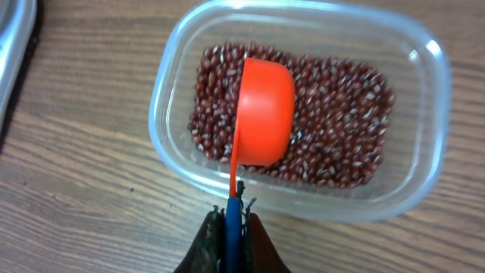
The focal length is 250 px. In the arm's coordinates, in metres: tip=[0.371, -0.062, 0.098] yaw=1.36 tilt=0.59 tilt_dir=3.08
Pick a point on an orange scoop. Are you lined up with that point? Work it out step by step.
Orange scoop: pixel (267, 93)
Going straight down, the gripper lands at: (252, 200)
Error right in the picture ≈ 0.011 m
Error up in the picture ≈ 0.060 m
Picture right, in the arm's axes = (cos(yaw), sin(yaw)) = (cos(1.36), sin(1.36)) = (0.209, 0.978)
Picture up, in the arm's axes = (-sin(yaw), cos(yaw)) = (-0.978, 0.209)
Move = error right · picture right + error up · picture up = 0.011 · (0.209, 0.978) + 0.060 · (-0.978, 0.209) = (-0.056, 0.023) m
Target = tip + move = (0.371, -0.062) + (-0.056, 0.023) = (0.315, -0.039) m
Distance to move = √((-0.056)² + 0.023²) = 0.061 m
Lined up (within 0.02 m)? 0.061 ≥ 0.02, so no
